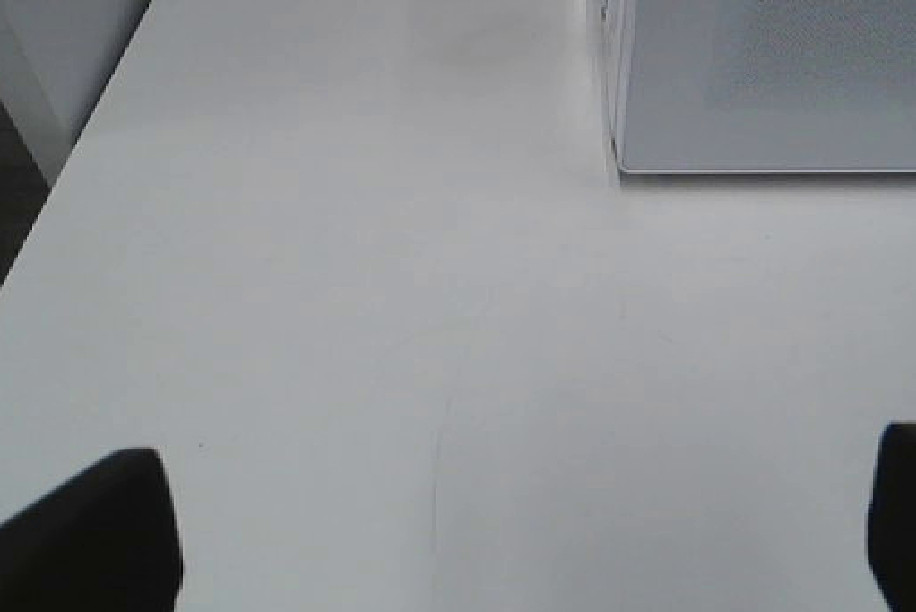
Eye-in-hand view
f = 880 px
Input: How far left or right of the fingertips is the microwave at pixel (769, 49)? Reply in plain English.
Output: Should be 5.2 inches right.
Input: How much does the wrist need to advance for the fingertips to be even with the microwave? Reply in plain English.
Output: Approx. 14.8 inches.
